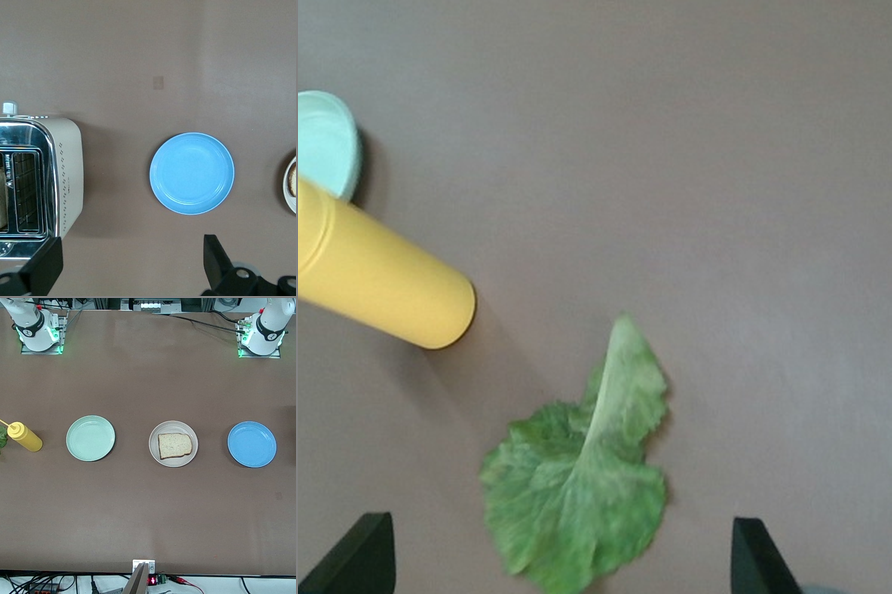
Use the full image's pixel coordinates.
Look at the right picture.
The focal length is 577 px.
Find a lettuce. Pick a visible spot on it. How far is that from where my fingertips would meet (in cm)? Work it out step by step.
Where the fingertips would meet: at (568, 531), depth ~ 16.4 cm
Lettuce: at (579, 483), depth ~ 34.6 cm
Forward = object depth - fingertip depth = 34.6 - 16.4 = 18.2 cm
Right of the fingertips ~ -0.5 cm
Down from the fingertips ~ 3.7 cm
Total distance = sqrt(forward**2 + right**2 + down**2) = sqrt(18.2**2 + (-0.5)**2 + 3.7**2) = 18.6 cm
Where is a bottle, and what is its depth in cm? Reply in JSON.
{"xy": [350, 260], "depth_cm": 32.7}
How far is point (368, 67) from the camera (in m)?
0.575
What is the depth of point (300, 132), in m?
0.569
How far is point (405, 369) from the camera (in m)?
0.443
